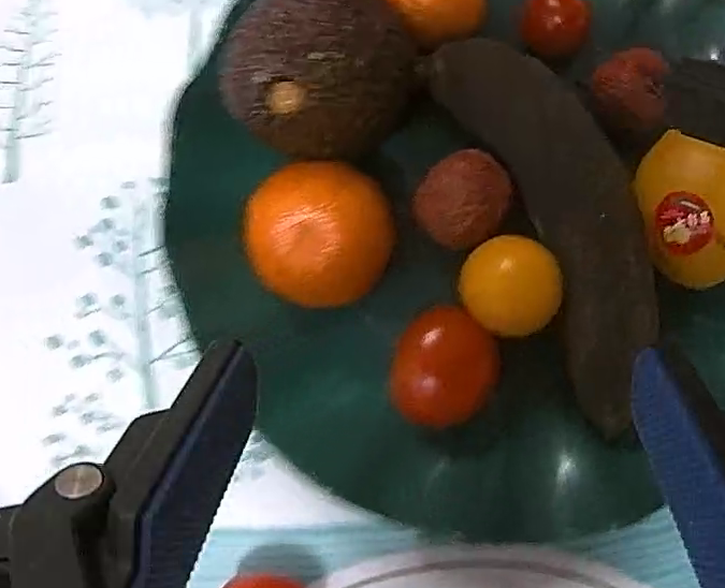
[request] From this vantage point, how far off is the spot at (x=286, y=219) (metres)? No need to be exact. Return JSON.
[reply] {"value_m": 0.19}
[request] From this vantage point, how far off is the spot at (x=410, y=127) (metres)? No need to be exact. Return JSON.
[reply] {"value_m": 0.23}
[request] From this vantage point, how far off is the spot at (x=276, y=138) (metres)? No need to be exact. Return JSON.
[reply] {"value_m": 0.19}
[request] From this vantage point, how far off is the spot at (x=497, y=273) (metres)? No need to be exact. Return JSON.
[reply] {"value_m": 0.19}
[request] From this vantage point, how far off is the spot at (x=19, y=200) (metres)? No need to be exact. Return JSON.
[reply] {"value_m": 0.24}
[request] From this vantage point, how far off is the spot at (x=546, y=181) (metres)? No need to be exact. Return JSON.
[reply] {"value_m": 0.20}
